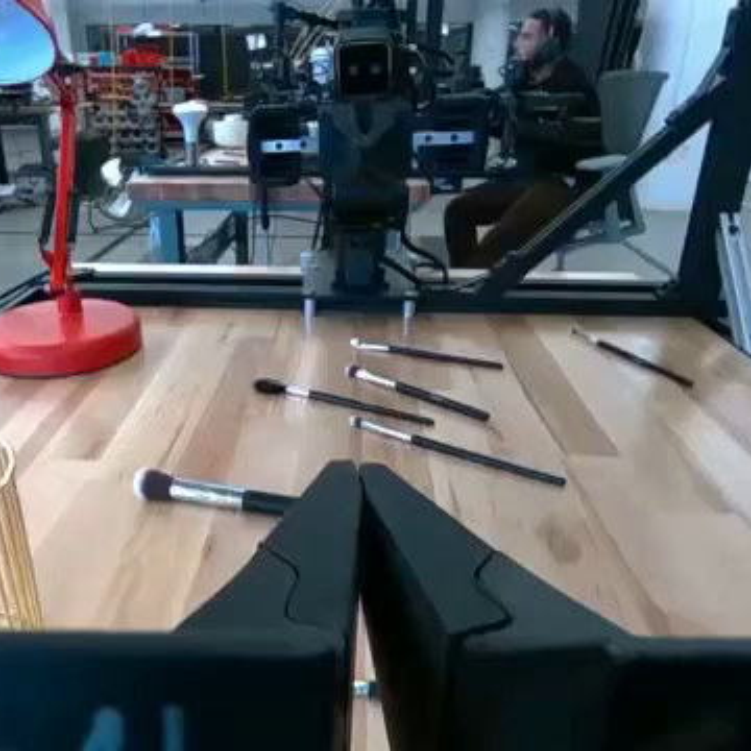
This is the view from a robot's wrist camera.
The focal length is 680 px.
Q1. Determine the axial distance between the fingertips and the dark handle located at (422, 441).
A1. Something like 33.8 cm.

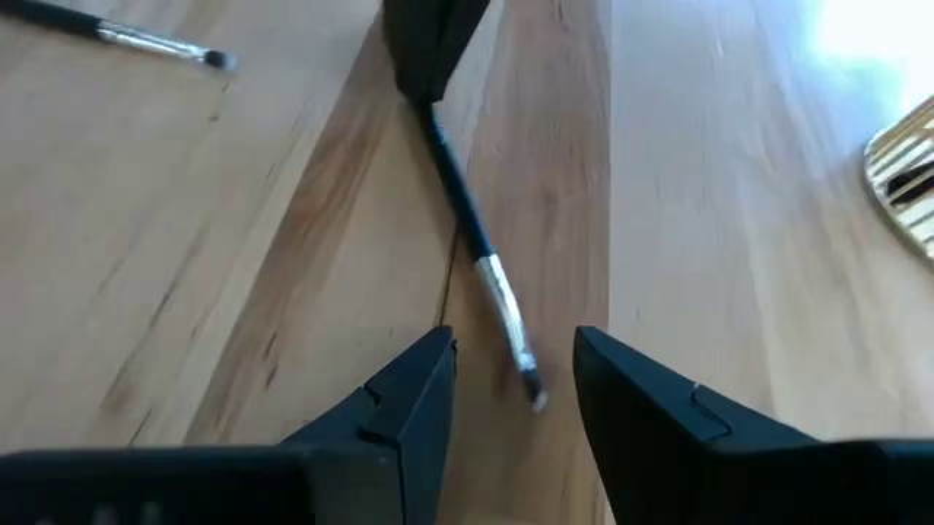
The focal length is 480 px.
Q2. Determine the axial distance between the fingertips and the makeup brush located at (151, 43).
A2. Something like 4.7 cm.

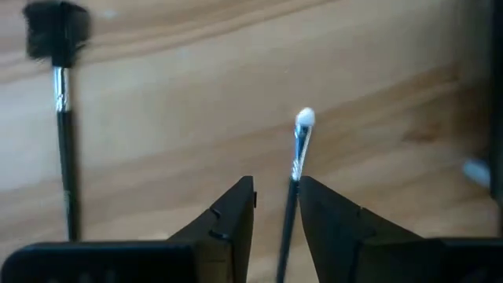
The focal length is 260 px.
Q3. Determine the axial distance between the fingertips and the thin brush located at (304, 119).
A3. Something like 3.8 cm.

